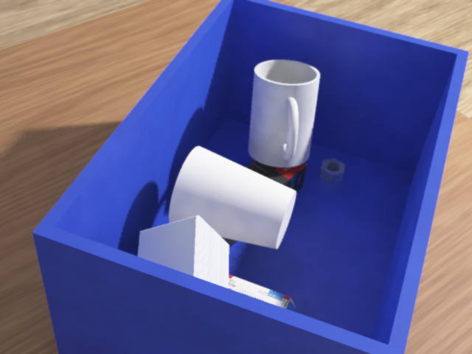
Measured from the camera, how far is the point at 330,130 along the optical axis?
781 millimetres

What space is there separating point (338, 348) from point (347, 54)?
1.242 ft

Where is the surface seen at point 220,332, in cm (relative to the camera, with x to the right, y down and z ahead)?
(-1.0, 10.7, 45.5)

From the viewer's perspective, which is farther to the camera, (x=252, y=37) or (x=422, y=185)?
(x=252, y=37)

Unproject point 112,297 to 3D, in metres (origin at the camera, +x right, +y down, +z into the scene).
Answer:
(-0.089, 0.087, 0.476)

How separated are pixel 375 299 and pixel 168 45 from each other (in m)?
0.483

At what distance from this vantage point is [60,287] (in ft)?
1.618

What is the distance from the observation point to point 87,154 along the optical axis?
2.510 feet

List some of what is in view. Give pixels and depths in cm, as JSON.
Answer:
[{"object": "nut", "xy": [333, 167], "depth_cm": 76.7}, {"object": "cup", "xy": [231, 200], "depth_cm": 58.5}]

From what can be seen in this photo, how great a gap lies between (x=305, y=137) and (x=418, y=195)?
15.4 centimetres

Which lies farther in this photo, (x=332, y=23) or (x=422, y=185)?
(x=332, y=23)

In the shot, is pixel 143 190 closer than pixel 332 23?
Yes

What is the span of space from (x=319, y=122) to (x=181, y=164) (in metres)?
0.180

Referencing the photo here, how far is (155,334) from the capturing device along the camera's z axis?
0.488 meters

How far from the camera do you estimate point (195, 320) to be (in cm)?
45.6

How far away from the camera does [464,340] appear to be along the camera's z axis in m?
0.621

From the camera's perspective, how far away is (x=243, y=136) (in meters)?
0.803

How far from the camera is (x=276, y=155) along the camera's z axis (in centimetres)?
69.2
